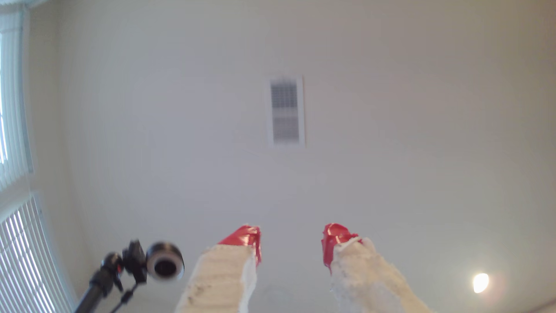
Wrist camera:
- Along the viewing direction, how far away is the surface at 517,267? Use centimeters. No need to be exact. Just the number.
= 89
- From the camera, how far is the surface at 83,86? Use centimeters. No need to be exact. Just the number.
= 81
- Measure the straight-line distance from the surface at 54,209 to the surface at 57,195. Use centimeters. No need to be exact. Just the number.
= 5
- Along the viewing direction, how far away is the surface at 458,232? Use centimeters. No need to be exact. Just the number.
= 86
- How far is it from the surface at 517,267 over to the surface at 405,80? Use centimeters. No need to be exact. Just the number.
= 73
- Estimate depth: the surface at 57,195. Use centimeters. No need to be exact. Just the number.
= 85
